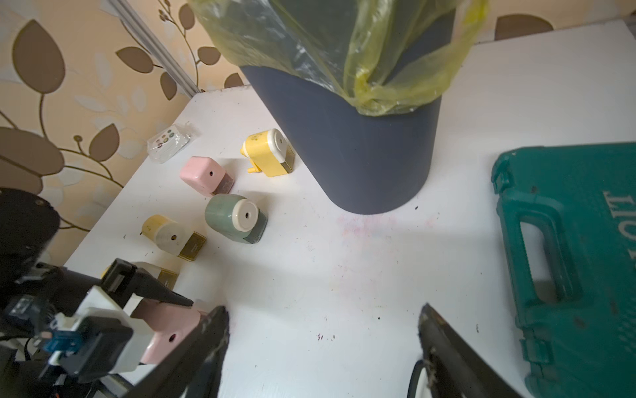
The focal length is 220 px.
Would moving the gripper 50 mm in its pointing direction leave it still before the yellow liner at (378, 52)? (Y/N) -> Y
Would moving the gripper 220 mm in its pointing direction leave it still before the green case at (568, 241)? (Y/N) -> N
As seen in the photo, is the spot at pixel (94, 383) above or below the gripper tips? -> below
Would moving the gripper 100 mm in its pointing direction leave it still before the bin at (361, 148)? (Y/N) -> Y
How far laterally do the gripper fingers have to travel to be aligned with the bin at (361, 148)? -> 3.8 cm to the right
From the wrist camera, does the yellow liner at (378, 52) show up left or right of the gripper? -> right
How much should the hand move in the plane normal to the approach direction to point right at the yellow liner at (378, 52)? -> 3.3 cm to the right / 10.1 cm up
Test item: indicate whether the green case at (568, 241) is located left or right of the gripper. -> right
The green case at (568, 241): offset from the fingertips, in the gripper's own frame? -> 23.2 cm to the right / 4.3 cm down / 11.1 cm forward
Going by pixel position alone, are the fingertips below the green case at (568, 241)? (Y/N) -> Y
